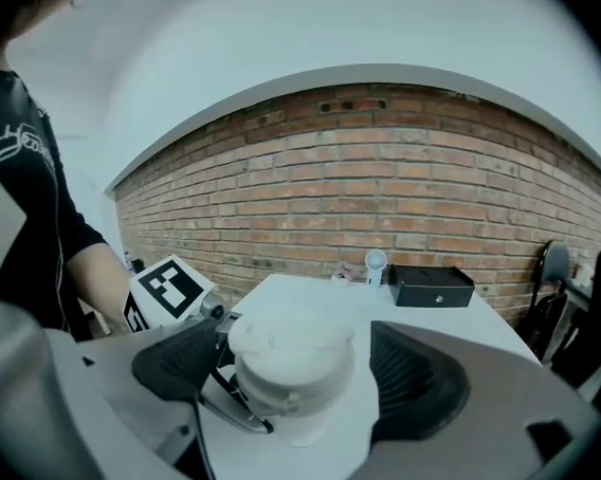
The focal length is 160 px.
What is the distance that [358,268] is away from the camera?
550 mm

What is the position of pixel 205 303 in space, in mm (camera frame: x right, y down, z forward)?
(-96, 66, 141)

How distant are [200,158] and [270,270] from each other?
2.098ft

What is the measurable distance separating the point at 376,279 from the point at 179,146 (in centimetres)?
113.8

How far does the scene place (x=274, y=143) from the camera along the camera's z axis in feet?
1.752

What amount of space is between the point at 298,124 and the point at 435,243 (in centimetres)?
62.4

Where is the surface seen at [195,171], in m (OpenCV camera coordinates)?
(-0.525, -0.345, 0.672)

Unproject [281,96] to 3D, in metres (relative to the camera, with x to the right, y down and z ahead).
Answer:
(-0.063, -0.541, 0.480)

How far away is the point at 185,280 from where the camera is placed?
14.1 centimetres

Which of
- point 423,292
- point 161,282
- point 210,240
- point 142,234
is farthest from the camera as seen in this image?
point 142,234

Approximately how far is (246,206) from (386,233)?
539 millimetres

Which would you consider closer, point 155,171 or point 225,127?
point 225,127

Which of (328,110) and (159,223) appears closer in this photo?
(328,110)

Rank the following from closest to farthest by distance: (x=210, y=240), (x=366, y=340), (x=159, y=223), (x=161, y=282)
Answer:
(x=161, y=282) < (x=366, y=340) < (x=210, y=240) < (x=159, y=223)

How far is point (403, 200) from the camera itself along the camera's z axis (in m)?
0.459

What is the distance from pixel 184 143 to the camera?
654 millimetres

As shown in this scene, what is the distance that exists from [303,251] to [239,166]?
0.433m

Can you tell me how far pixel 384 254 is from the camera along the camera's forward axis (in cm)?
48.4

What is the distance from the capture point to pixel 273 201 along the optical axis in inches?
23.16

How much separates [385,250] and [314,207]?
11.14 inches

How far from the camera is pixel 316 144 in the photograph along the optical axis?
1.627 feet

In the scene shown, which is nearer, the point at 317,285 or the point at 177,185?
the point at 317,285

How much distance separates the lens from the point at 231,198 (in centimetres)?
64.2
